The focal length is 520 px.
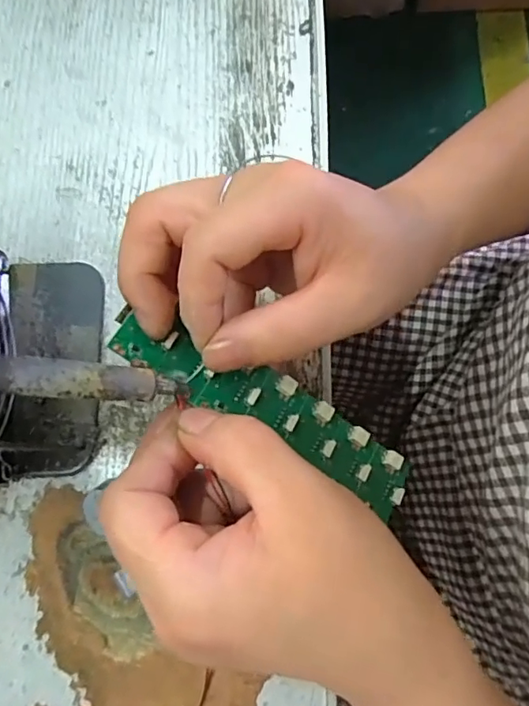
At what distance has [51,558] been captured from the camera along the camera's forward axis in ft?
0.854

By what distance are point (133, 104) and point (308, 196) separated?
0.612 feet

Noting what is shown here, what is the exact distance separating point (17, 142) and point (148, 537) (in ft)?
0.827

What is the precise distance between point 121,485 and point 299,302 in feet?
0.274

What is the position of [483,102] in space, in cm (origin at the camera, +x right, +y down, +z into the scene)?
(47.3, -54.1, 108.9)

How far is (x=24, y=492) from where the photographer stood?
0.267 meters

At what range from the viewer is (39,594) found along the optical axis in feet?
0.847

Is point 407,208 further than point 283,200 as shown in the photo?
Yes

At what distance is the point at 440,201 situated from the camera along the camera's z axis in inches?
8.44

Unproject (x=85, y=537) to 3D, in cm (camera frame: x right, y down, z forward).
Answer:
(-8.7, 8.9, 26.2)

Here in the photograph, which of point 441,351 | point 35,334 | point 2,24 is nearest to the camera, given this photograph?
point 35,334

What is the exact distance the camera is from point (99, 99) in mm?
305

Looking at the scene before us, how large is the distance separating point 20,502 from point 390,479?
0.590 feet

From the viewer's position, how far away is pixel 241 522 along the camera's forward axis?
0.168 metres

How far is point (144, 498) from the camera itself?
0.166m

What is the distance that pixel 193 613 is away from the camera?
0.149 meters

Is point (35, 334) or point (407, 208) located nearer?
point (407, 208)

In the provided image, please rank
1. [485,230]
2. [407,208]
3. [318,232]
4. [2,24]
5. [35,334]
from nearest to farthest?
[318,232], [407,208], [485,230], [35,334], [2,24]

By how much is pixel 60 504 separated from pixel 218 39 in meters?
0.275

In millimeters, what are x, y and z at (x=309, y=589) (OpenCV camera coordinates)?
(13, 67, 152)

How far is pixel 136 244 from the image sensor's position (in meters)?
0.184

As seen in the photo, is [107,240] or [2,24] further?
[2,24]

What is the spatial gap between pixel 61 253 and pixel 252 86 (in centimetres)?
14.5
